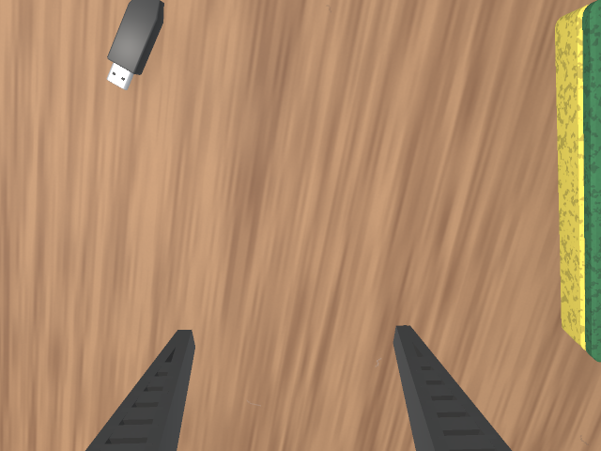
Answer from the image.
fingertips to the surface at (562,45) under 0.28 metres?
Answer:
yes
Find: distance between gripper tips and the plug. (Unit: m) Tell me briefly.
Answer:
approx 0.115 metres
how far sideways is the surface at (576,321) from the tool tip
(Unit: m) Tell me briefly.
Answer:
Roughly 0.100 metres to the right for the surface at (576,321).
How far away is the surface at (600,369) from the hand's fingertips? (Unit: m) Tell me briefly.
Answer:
Something like 0.129 metres.
